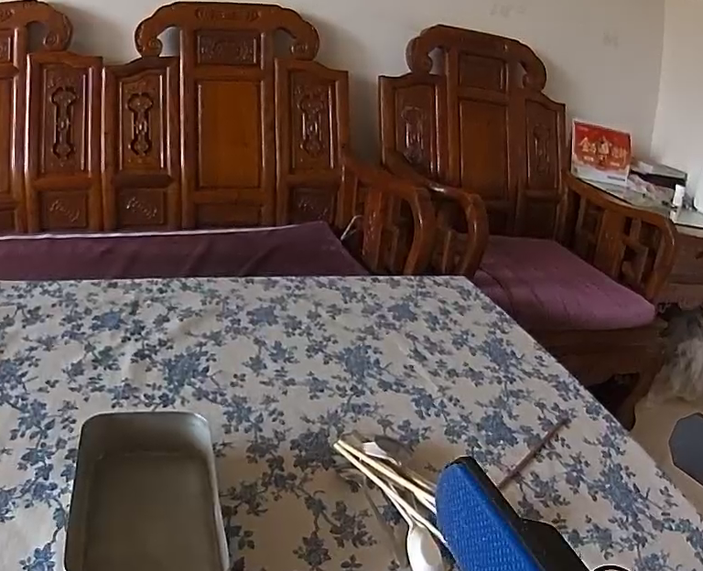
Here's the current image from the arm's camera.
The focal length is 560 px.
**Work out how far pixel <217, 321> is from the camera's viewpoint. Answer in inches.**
31.4 inches.

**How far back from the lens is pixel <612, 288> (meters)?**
1.444 meters.

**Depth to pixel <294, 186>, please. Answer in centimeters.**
158.0 centimeters.

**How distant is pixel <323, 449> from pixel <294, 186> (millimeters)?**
1111 millimeters.

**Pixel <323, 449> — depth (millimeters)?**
574 millimeters.

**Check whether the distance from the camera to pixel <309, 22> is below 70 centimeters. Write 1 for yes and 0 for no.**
0

